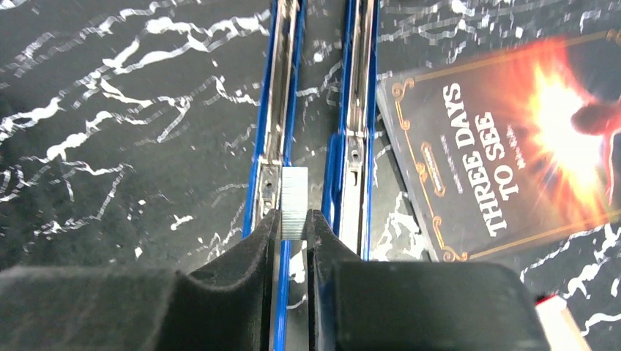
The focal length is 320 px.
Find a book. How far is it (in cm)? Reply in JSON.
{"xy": [503, 120], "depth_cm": 23.5}
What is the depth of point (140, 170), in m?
0.23
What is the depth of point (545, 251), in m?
0.23
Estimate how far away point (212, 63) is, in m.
0.25
